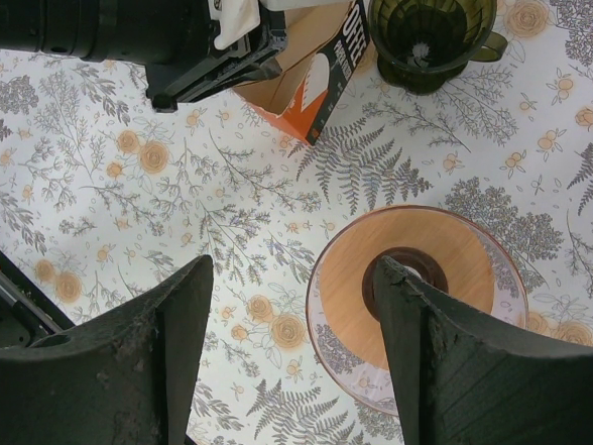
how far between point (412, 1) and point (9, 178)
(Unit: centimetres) Close to 53.7cm.
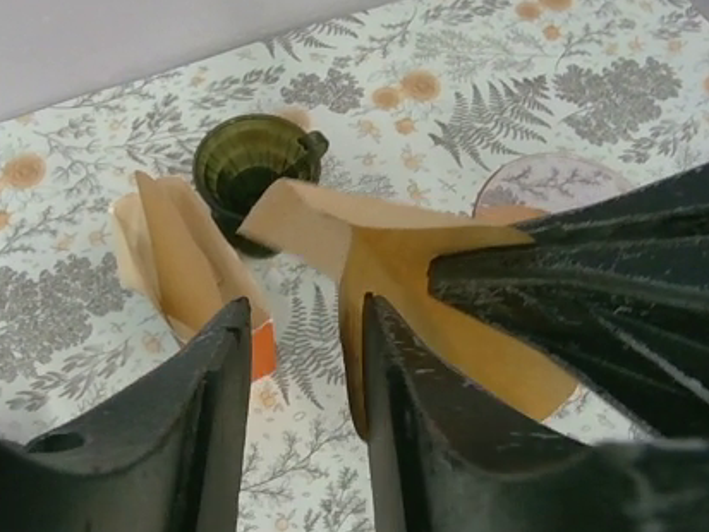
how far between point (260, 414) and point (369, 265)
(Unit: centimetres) Close to 42.3cm.
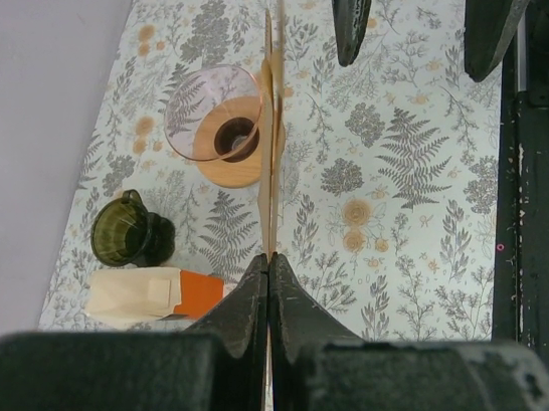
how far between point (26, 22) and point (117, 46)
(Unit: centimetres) Close to 19.7cm.
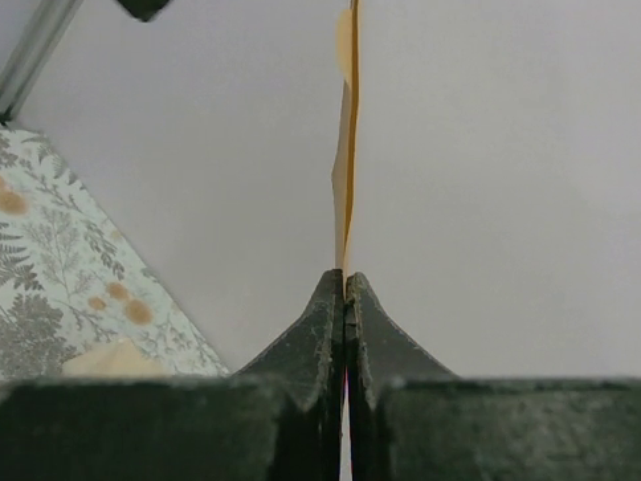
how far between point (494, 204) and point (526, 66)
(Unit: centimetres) Close to 15.0cm.
